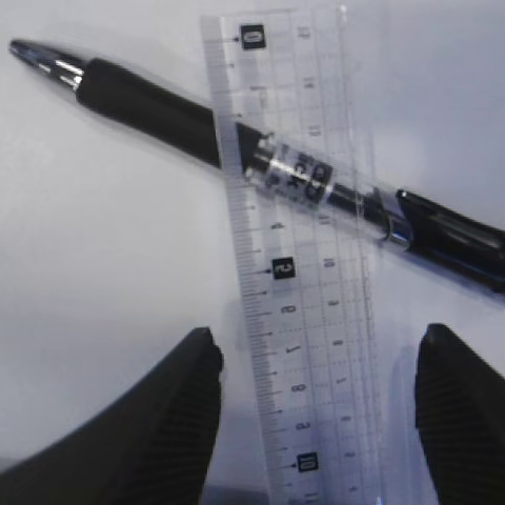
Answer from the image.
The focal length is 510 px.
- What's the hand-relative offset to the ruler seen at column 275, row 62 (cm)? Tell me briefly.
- Head 0.8 cm left, 6.0 cm up and 2.1 cm forward.
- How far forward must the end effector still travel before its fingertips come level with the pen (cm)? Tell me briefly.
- The pen is 1.5 cm ahead.
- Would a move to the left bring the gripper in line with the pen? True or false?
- false
